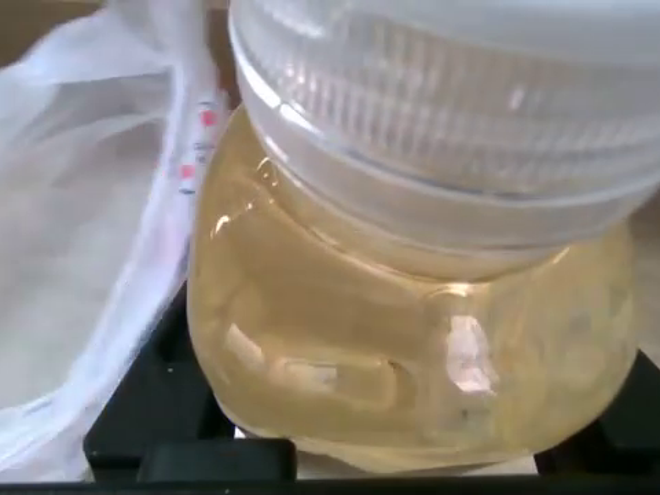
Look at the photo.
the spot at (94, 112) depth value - 0.374 m.
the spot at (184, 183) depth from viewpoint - 0.289 m.
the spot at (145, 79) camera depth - 0.340 m.
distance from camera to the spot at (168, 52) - 0.326 m.
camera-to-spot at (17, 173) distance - 0.384 m.
